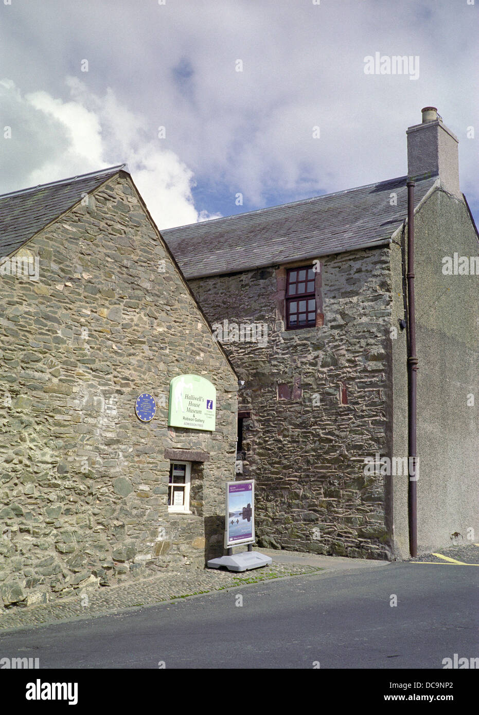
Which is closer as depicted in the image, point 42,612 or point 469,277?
point 42,612

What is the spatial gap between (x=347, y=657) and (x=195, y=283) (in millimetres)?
12575

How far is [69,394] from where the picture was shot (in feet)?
32.6

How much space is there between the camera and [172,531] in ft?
37.5

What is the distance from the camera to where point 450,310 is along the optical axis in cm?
1695

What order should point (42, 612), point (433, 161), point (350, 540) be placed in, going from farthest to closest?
point (433, 161) → point (350, 540) → point (42, 612)

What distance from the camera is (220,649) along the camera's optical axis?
6117mm

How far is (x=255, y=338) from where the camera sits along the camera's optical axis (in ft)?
52.9

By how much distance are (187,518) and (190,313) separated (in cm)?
381

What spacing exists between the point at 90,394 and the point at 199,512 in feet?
11.0

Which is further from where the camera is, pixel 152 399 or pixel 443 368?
pixel 443 368

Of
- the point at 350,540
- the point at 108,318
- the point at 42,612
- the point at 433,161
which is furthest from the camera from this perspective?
the point at 433,161

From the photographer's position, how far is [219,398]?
506 inches

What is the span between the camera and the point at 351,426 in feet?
46.8

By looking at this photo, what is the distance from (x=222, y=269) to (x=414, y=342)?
203 inches

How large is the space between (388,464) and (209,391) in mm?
4153

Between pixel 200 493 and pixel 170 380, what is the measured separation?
221 centimetres

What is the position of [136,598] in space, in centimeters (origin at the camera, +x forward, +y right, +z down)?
(941, -149, 349)

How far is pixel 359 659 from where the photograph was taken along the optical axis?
18.5 feet

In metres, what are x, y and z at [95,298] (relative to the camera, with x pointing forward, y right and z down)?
(10.62, -2.35, -0.97)

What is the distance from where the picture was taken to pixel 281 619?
768 centimetres

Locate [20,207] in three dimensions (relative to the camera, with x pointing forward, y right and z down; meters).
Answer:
(12.12, -4.07, -2.79)
